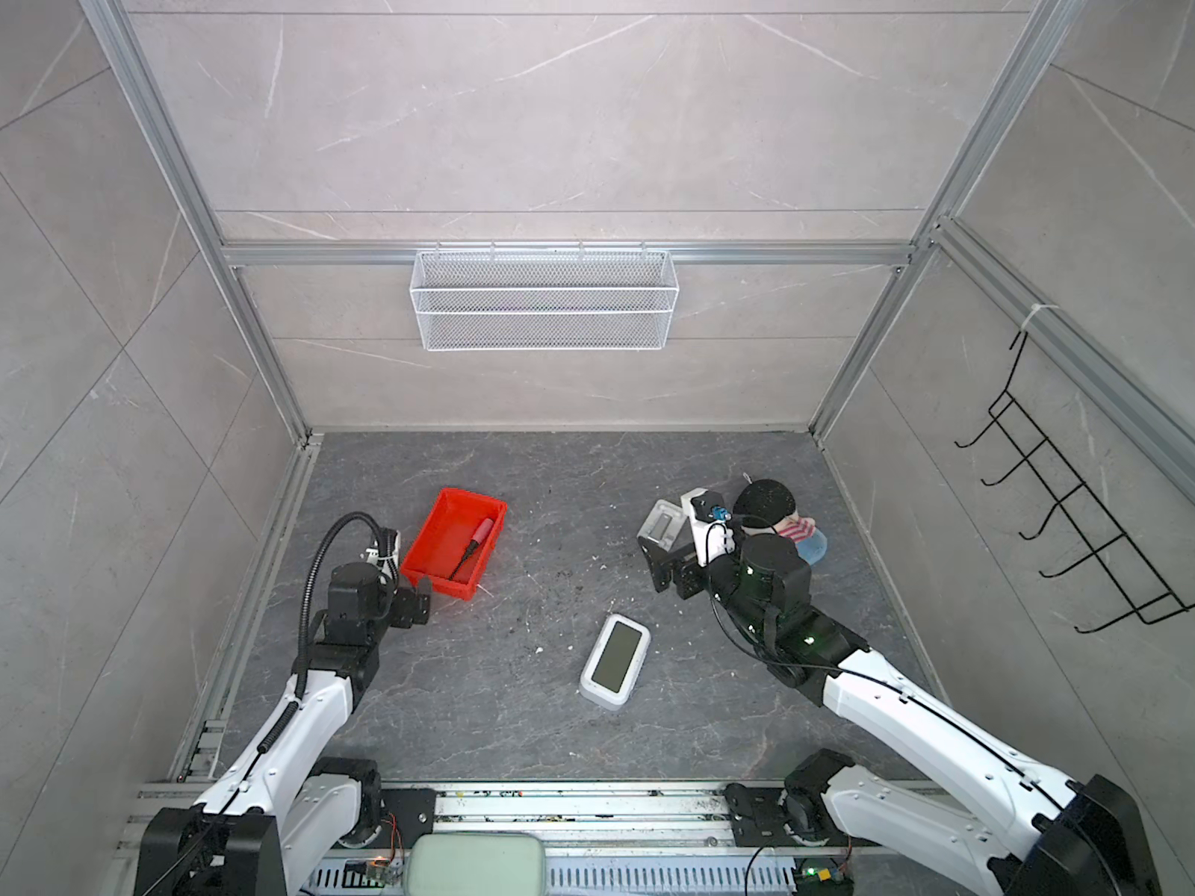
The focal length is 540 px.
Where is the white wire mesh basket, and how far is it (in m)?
(455, 309), 0.959 m
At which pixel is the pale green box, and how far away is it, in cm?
(438, 862), 69.6 cm
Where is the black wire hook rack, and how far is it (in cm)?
(1149, 598), 59.3 cm
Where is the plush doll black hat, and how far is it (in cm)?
(763, 501), 100.0 cm
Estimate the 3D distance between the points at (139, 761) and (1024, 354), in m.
1.372
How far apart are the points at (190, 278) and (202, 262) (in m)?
0.050
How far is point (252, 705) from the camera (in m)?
0.852
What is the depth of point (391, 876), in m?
0.701
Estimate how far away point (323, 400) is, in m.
1.199
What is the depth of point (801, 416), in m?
1.237
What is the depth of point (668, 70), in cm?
74.8
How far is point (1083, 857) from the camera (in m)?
0.386
